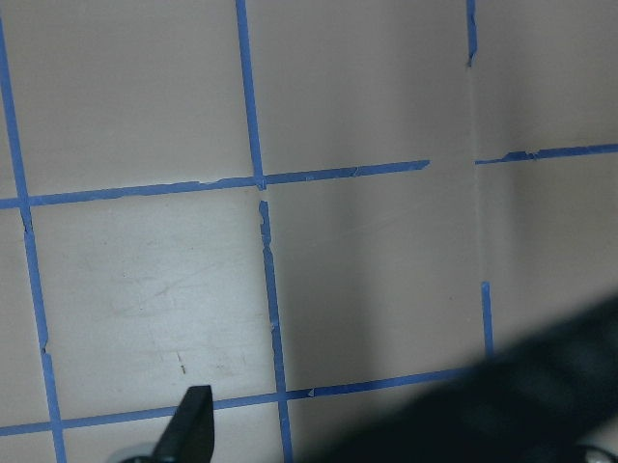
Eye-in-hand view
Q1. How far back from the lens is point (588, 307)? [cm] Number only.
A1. 52.6

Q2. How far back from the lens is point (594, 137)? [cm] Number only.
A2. 50.9

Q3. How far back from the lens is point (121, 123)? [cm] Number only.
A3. 46.1

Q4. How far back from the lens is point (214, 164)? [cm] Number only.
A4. 47.2

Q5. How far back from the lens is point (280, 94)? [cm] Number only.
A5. 47.3

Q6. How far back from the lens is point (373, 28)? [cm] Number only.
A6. 47.6

